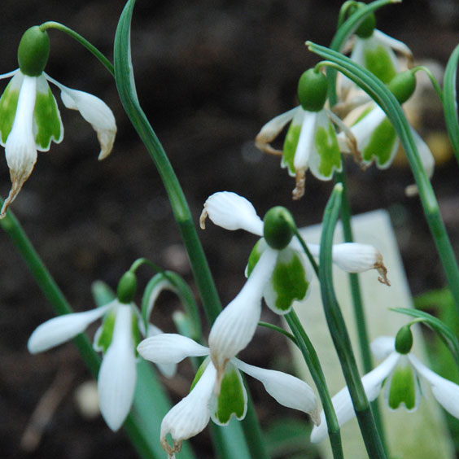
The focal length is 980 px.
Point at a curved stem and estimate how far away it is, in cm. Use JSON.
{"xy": [212, 305], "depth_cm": 20.1}
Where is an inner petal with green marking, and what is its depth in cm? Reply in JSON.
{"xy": [46, 117], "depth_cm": 19.3}
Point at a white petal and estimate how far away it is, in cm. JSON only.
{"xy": [119, 371], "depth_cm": 21.0}
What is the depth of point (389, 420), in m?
0.29
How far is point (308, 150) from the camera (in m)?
0.20
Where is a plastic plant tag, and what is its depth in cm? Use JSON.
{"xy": [400, 425], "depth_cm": 28.6}
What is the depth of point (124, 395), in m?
0.21
